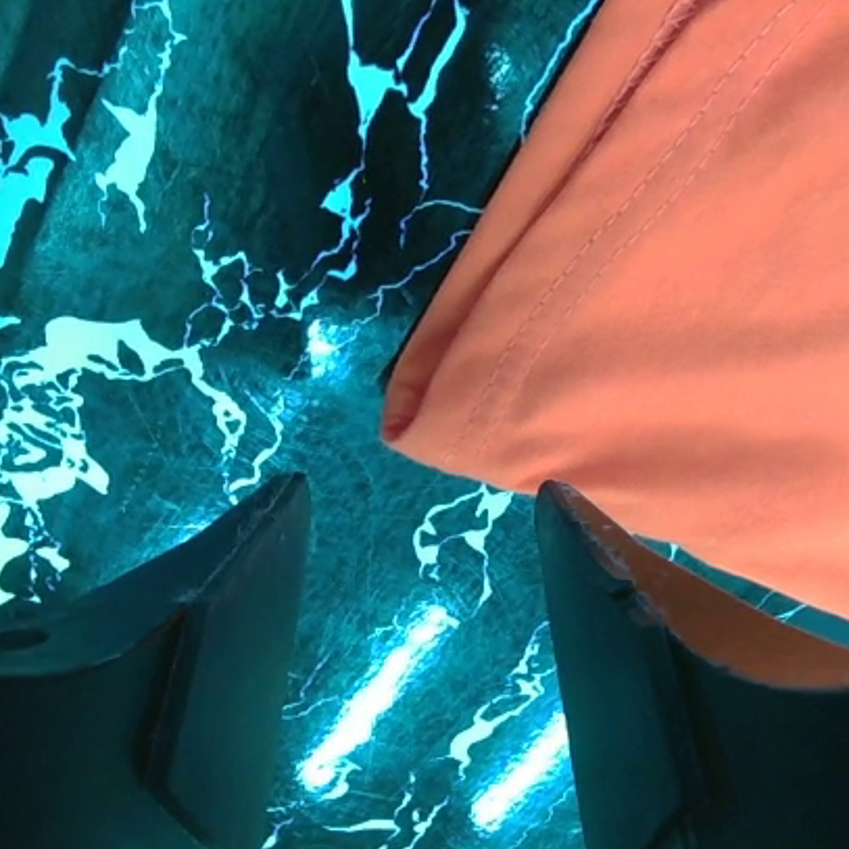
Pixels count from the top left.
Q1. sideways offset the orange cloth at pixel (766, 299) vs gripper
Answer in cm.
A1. For the fingers to line up with the orange cloth at pixel (766, 299), the hand should shift 7.0 cm right.

